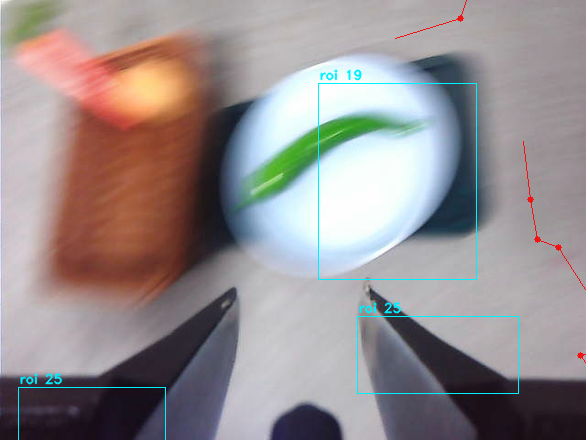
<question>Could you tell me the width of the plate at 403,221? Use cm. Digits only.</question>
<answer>23.9</answer>
